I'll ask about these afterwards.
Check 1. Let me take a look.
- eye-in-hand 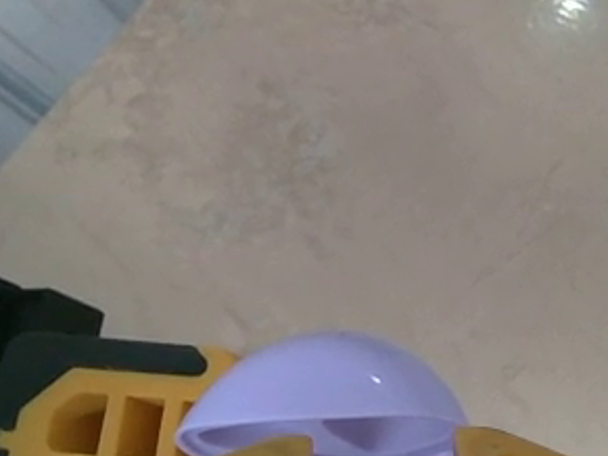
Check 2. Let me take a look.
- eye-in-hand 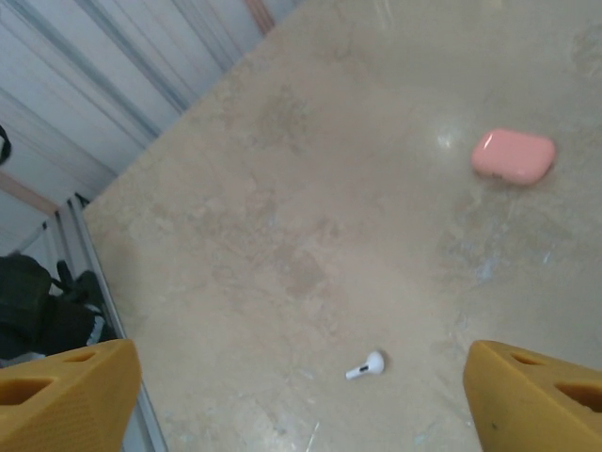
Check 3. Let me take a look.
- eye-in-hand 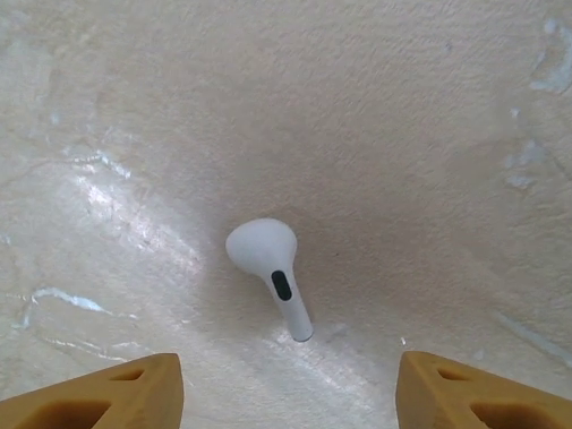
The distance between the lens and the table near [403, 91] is 10.0 cm.
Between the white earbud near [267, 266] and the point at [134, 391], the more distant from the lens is the white earbud near [267, 266].
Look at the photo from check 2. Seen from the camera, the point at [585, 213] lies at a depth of 27.9 cm.
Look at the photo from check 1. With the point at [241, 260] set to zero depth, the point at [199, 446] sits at -37.8 cm.
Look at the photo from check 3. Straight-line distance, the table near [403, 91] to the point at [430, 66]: 0.8 cm.
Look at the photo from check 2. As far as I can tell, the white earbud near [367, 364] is 28.7 cm from the camera.
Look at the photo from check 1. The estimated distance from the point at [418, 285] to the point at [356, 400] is 33.5 cm.
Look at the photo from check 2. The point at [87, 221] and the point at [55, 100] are 19.7 cm apart.
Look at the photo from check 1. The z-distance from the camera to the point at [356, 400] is 11.7 cm.
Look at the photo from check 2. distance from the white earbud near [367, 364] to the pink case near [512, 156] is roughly 20.8 cm
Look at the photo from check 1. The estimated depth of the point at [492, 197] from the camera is 44.8 cm.
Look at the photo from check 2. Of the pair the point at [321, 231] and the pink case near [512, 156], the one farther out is the point at [321, 231].
